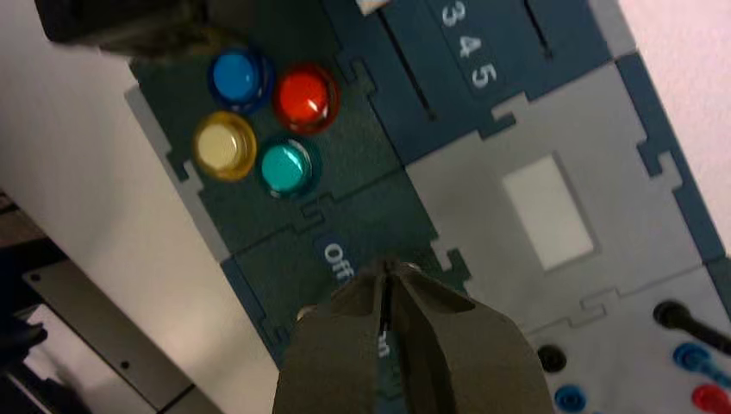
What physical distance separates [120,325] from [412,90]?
0.474 m

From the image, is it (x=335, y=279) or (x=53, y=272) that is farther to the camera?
(x=53, y=272)

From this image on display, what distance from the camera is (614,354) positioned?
0.174 meters

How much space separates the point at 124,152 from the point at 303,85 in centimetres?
19.6

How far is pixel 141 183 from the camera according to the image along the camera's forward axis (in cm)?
28.4

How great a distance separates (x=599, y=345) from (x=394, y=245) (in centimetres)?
10.9

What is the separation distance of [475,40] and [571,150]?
2.55 inches

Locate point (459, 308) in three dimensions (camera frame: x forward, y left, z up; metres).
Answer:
(0.091, -0.025, -0.025)

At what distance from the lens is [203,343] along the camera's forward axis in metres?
0.302

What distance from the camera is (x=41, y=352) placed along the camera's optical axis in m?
0.417

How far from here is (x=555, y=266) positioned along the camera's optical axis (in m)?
0.171

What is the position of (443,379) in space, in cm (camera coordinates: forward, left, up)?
(7.2, -1.6, -3.4)

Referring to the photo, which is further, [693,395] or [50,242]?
[50,242]

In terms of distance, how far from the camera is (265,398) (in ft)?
0.992

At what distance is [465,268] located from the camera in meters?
0.177

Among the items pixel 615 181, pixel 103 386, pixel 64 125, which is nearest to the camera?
pixel 615 181

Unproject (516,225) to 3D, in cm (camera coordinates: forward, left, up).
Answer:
(17.1, -7.3, -0.8)

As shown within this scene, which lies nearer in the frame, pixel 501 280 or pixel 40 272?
pixel 501 280

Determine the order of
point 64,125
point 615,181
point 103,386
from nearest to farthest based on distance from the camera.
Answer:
point 615,181, point 64,125, point 103,386

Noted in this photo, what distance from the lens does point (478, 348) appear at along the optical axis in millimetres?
73

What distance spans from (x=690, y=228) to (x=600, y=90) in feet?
0.240

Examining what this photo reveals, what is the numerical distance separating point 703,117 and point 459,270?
0.194 metres

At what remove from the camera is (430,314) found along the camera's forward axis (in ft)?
0.284
